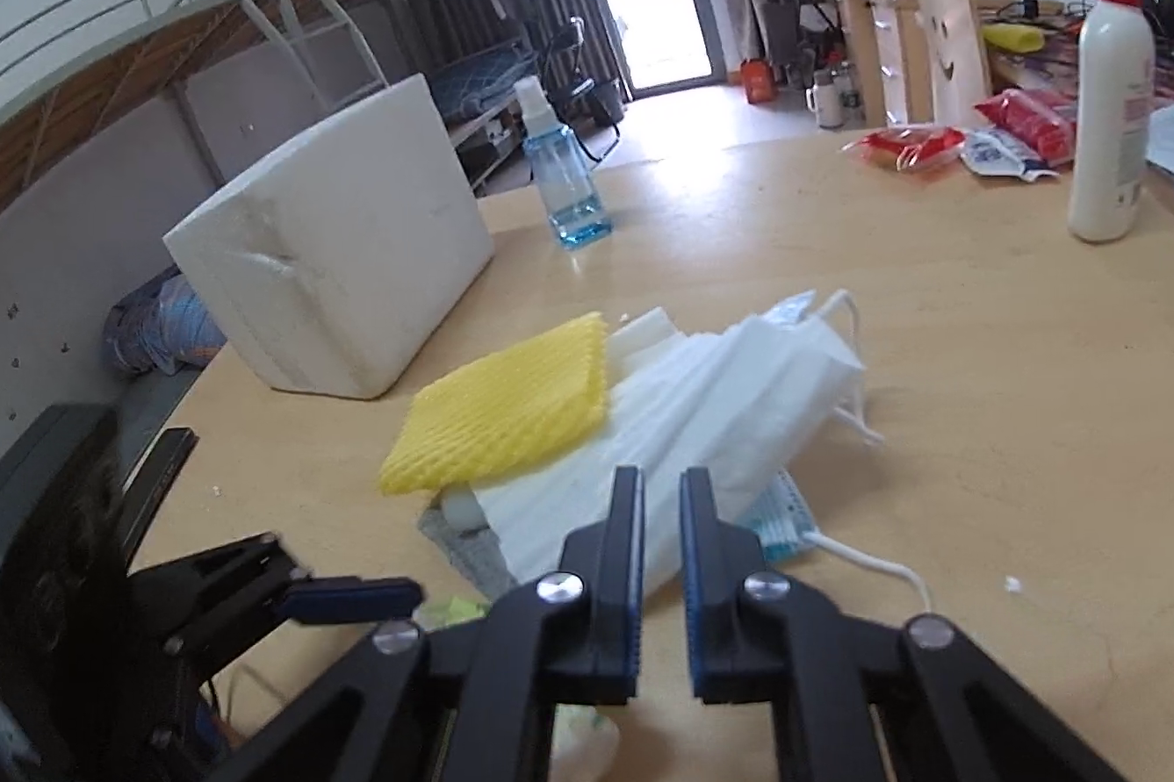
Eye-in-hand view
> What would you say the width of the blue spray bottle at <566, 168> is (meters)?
0.038 m.
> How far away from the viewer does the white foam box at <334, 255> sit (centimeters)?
26.8 cm.
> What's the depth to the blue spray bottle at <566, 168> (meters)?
0.359 m.
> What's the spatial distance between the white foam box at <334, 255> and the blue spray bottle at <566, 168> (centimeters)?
17.0 cm.
